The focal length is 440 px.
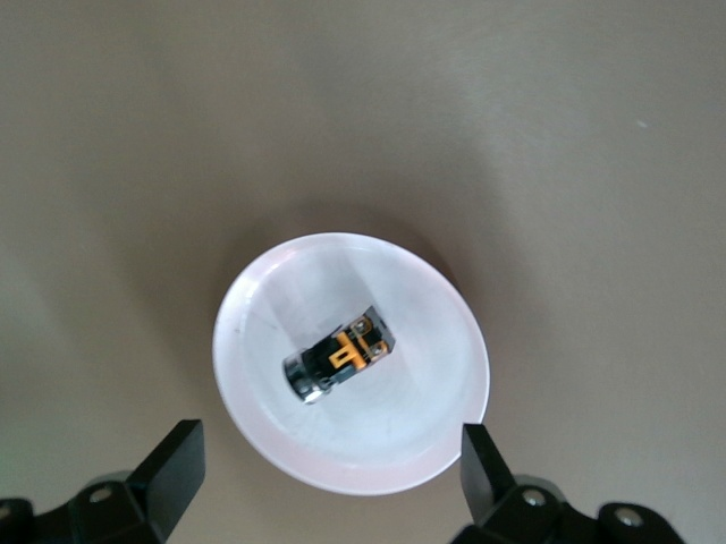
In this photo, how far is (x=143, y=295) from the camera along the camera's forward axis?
32.8 centimetres

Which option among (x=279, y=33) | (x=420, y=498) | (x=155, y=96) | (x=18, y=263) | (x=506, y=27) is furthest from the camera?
(x=18, y=263)

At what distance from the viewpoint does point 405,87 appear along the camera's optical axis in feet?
0.839

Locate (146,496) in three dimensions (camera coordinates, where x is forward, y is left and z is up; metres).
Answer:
(0.113, 0.057, -0.058)

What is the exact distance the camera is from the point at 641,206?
0.245 metres

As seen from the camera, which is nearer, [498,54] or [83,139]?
[498,54]

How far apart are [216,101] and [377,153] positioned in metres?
0.111

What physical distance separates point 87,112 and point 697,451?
458mm

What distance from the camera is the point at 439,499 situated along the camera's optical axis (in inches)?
12.52

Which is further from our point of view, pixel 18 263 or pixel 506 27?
pixel 18 263

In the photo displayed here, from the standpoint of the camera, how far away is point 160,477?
0.385 ft

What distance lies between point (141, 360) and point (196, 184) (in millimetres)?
151

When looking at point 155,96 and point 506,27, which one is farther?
point 155,96

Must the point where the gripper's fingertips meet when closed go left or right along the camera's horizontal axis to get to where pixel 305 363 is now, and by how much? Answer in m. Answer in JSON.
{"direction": "left", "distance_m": 0.026}

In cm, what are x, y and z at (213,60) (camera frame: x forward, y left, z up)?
(27.5, 9.6, 13.5)

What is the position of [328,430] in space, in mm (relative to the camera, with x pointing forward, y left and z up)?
(316, 27, -113)

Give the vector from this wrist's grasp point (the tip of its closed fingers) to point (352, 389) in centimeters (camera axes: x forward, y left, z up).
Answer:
(14.1, -0.1, -2.0)

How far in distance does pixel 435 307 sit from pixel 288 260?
9.9 centimetres

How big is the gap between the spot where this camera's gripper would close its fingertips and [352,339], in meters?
0.097

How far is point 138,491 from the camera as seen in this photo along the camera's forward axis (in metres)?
0.112

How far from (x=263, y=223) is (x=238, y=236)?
0.069 ft

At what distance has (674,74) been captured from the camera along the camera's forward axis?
0.744ft

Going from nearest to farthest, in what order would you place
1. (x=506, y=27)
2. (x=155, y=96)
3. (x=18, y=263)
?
(x=506, y=27)
(x=155, y=96)
(x=18, y=263)

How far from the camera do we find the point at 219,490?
14.12 inches

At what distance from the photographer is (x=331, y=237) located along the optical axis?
0.894 feet

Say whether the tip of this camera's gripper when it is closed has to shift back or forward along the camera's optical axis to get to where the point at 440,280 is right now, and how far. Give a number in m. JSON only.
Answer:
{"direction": "forward", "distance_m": 0.102}

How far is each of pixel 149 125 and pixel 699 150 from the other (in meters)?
0.332
